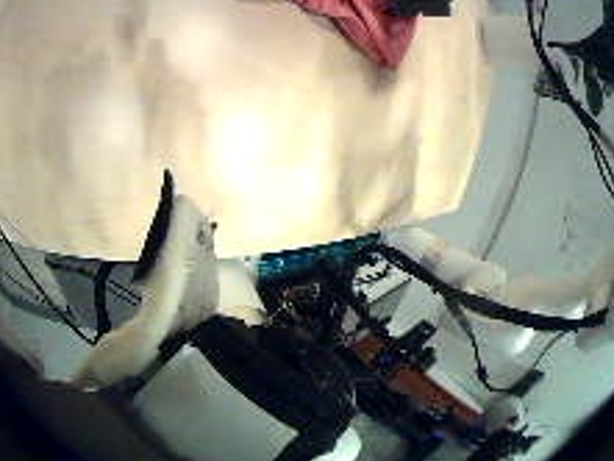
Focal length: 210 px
Question: If I'm looking through this camera, how far away is point (340, 6)?
Answer: ~0.143 m

Question: What distance separates point (301, 48) from point (340, 6)?
Answer: ~0.072 m

Question: Report the depth value at point (137, 251).
Answer: ~0.225 m

